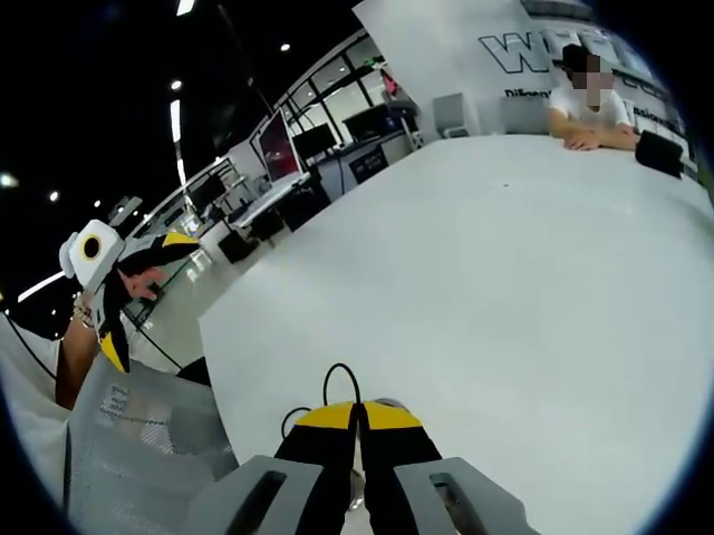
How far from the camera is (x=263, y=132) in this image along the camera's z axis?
2.273 feet

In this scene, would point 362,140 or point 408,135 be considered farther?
point 362,140

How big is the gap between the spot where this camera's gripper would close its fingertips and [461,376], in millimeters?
88

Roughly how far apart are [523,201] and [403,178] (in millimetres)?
377

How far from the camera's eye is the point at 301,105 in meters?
3.38

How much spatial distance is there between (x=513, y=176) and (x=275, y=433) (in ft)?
1.92

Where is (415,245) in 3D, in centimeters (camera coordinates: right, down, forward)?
(8.1, -5.7, 33.0)

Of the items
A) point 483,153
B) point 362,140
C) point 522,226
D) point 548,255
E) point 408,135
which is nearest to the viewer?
point 548,255

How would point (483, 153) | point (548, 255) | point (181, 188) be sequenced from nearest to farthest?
point (548, 255)
point (483, 153)
point (181, 188)

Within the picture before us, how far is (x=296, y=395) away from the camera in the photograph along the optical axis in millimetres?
217

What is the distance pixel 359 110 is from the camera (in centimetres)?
295.2

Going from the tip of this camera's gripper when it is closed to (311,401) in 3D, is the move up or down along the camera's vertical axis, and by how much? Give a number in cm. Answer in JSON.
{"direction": "down", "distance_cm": 5.0}

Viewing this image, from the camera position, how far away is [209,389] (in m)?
0.29

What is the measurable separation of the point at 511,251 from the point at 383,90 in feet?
8.32

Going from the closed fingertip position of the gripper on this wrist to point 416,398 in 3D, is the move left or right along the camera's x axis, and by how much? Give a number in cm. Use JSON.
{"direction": "right", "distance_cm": 4.2}

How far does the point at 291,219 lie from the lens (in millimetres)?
2595

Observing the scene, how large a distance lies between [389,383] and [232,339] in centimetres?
28.7

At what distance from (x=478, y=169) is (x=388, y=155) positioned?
1.91 metres

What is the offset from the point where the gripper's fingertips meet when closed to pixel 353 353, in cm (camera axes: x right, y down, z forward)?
(-1.0, 0.8, 10.6)

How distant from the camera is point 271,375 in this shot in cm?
25.2

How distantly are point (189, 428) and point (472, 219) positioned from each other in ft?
1.62

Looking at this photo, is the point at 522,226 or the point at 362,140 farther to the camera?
the point at 362,140

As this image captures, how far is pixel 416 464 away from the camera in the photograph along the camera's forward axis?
5.1 centimetres

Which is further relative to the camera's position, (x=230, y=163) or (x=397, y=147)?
(x=230, y=163)

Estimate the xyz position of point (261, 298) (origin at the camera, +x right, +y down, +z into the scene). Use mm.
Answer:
(-181, 24, 412)

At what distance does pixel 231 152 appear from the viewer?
14.188 feet

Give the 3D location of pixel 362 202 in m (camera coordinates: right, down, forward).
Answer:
(0.007, -0.215, 0.582)
